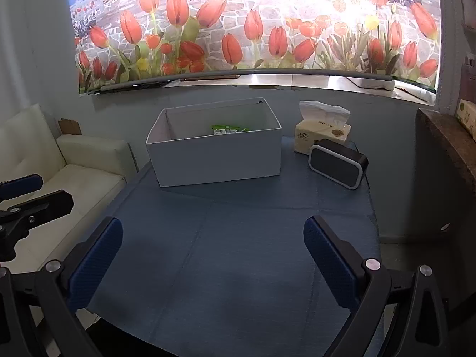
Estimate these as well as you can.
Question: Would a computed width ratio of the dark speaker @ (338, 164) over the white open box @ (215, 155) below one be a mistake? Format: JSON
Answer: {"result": "no"}

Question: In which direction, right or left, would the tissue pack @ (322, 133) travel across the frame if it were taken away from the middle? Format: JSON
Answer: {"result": "right"}

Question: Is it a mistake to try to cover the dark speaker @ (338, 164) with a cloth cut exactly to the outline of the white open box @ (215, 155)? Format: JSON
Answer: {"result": "no"}

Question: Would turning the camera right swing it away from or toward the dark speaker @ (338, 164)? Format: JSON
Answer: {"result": "toward"}

